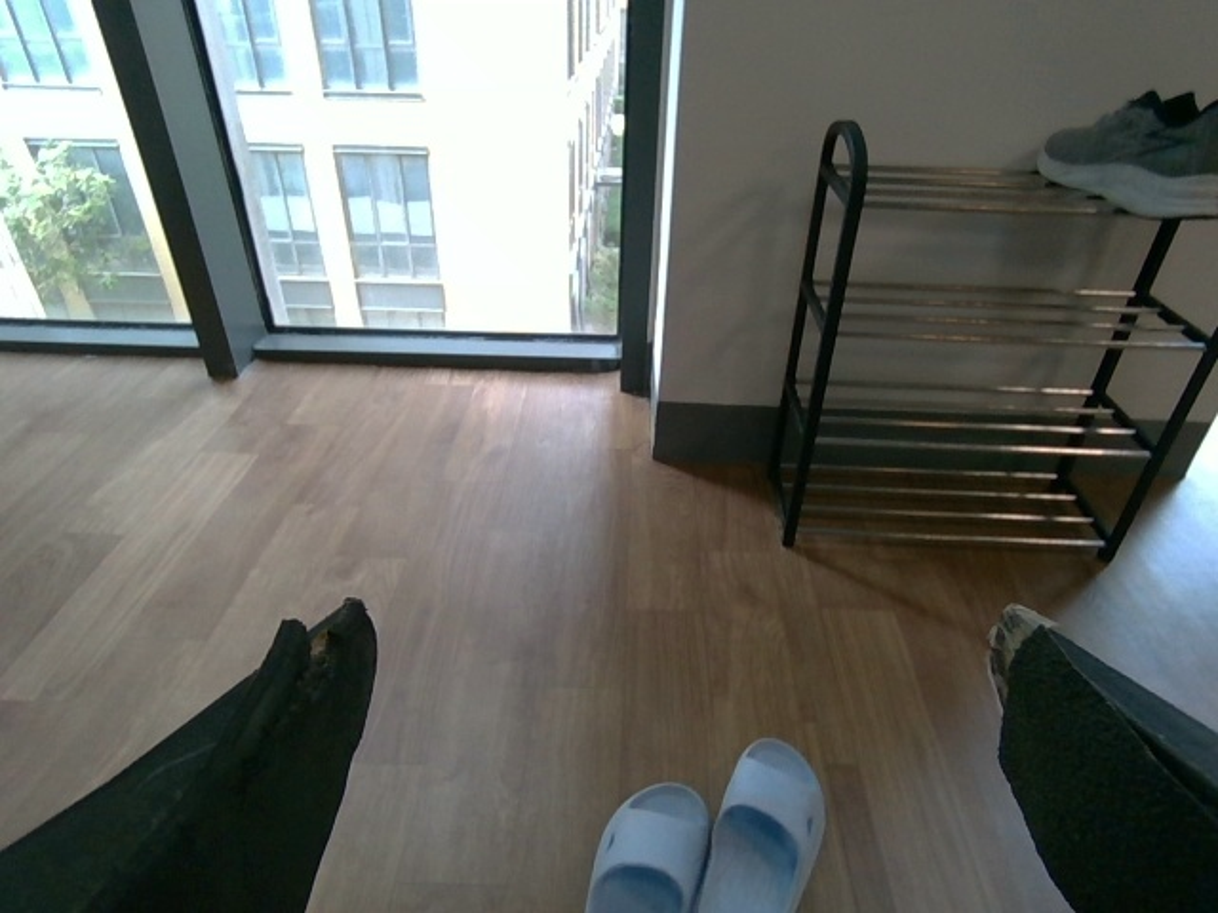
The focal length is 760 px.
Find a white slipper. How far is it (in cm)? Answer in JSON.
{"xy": [653, 845], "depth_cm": 58.0}
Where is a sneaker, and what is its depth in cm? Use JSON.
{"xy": [1148, 156], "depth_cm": 70.8}
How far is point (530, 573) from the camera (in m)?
0.91
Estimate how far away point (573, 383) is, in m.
1.32
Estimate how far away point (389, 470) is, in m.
1.09
